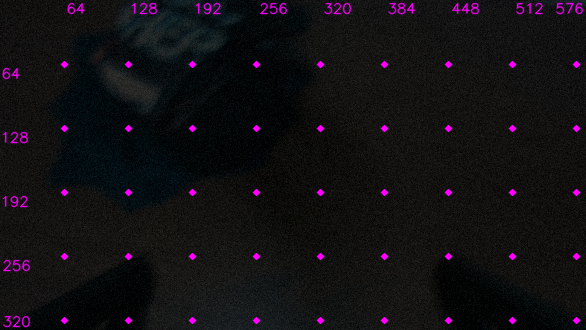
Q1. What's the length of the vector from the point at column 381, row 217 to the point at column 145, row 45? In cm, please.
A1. ~34.1 centimeters

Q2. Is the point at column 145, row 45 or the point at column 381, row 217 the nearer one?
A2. the point at column 145, row 45

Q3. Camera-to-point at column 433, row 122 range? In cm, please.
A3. ~44.9 centimeters

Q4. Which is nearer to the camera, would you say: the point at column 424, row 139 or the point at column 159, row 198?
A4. the point at column 159, row 198

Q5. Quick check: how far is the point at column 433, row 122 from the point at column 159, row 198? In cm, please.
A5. ~40.0 centimeters

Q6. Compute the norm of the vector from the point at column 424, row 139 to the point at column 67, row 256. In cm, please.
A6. ~49.9 centimeters

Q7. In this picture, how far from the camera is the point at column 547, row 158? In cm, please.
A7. ~43.3 centimeters

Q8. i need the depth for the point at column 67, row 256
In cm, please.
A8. ~36.1 centimeters

